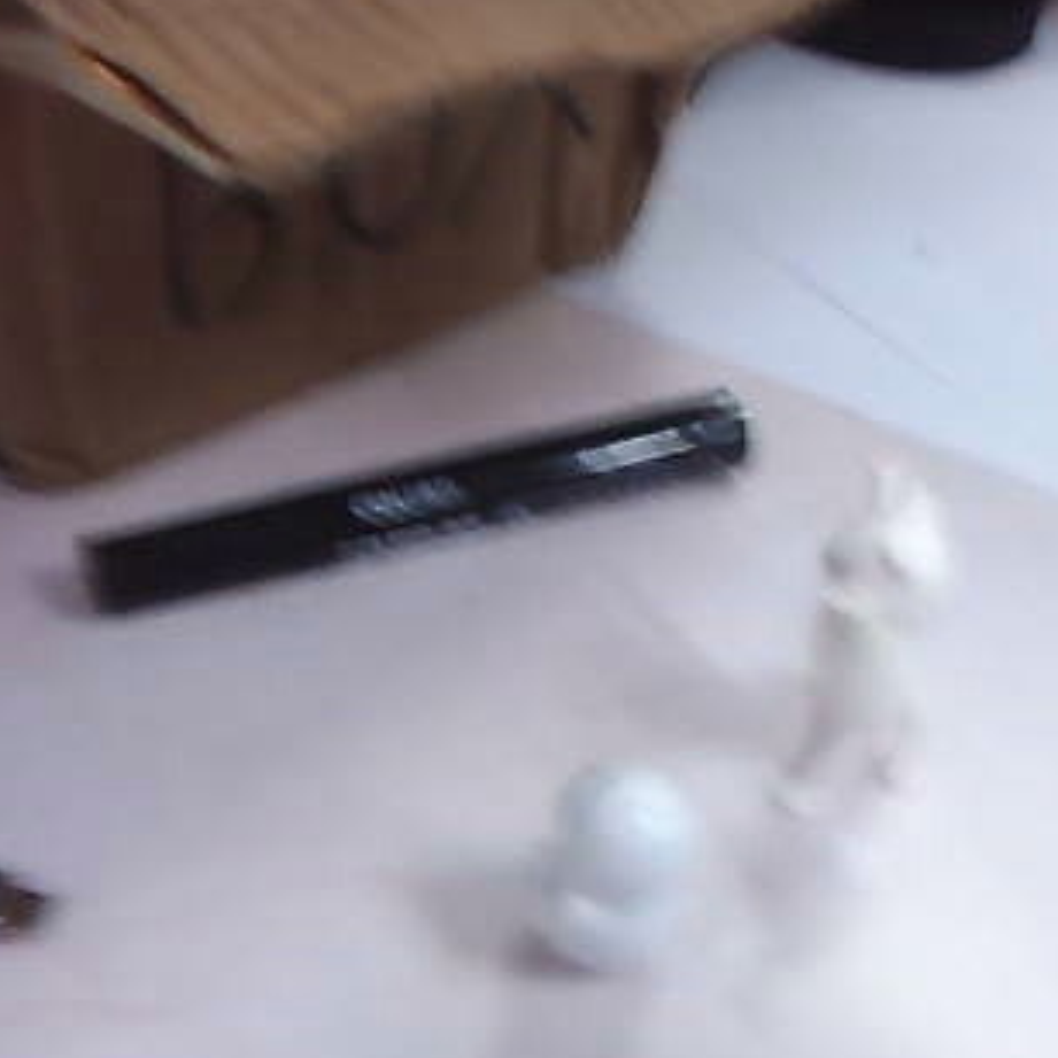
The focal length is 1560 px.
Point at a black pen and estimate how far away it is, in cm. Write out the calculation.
Pixel: (418, 497)
Endpoints: (83, 581), (752, 428)
Span in the image = sqrt((752 - 83)**2 + (581 - 428)**2) = 686 px
Physical span ~ 14.0 cm
Depth = focal length * physical span / span in the image = 1560 * 14.0 / 686 = 31.8 cm
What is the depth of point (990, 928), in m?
0.258
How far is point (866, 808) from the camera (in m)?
0.276
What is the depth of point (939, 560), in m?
0.252
